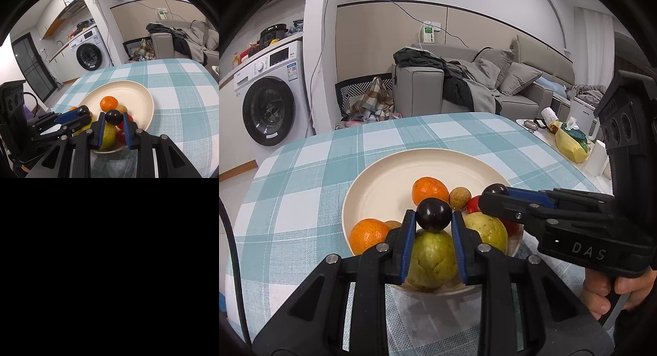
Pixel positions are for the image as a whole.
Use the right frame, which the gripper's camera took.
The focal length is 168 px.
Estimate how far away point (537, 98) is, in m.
1.482
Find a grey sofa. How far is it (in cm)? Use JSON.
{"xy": [418, 93], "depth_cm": 103.1}
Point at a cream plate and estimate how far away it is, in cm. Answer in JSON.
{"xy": [394, 175], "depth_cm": 27.3}
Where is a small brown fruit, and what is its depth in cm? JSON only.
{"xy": [460, 197], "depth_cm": 21.8}
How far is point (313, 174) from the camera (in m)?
0.275
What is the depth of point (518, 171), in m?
0.322
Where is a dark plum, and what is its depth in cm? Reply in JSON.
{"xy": [434, 216], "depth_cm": 12.1}
